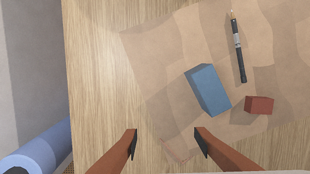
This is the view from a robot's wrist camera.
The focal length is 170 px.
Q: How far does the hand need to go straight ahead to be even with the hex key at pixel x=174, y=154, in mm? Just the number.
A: 168
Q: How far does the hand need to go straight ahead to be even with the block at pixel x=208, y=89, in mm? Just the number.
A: 114
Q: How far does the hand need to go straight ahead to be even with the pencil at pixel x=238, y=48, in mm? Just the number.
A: 164
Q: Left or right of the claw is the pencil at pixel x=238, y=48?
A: right
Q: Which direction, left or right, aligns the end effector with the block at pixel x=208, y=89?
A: right
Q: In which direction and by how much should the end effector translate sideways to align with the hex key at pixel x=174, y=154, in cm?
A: 3.1 to the right
